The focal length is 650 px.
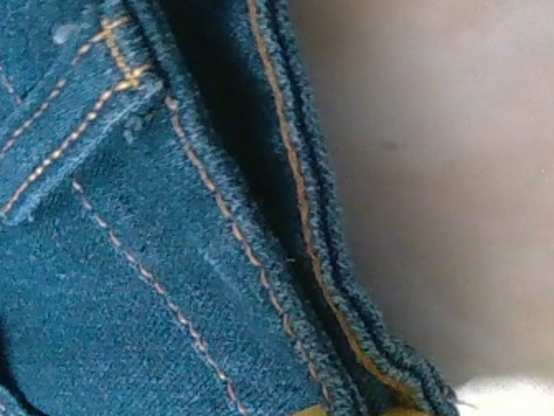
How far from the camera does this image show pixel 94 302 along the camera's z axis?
128 millimetres

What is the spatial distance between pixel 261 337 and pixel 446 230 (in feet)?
0.123

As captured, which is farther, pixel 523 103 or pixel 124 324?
pixel 124 324

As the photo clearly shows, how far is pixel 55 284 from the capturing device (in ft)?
0.436

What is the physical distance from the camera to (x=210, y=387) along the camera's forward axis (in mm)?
119

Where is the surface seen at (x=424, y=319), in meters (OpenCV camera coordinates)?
(0.022, 0.017, 0.097)

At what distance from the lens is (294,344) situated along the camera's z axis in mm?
100

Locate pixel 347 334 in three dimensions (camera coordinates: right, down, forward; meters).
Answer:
(0.010, 0.017, 0.089)

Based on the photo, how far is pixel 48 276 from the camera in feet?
0.434

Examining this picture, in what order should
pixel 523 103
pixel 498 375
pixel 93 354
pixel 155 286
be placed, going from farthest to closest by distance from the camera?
pixel 93 354
pixel 155 286
pixel 498 375
pixel 523 103

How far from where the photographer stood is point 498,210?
0.080 m

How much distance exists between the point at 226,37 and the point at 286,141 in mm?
16

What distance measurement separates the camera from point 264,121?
8.9cm

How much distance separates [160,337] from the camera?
12.1 centimetres

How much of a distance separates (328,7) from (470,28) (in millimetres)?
19

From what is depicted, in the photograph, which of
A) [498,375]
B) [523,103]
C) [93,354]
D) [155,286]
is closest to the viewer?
[523,103]

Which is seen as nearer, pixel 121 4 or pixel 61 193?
pixel 121 4

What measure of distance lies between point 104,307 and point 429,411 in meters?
0.066

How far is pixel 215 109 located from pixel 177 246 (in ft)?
0.085

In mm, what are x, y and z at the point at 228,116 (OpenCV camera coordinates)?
(-7, -13, 92)

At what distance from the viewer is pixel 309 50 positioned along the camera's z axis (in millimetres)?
85

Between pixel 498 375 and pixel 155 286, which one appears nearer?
pixel 498 375

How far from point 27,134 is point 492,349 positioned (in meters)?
0.082
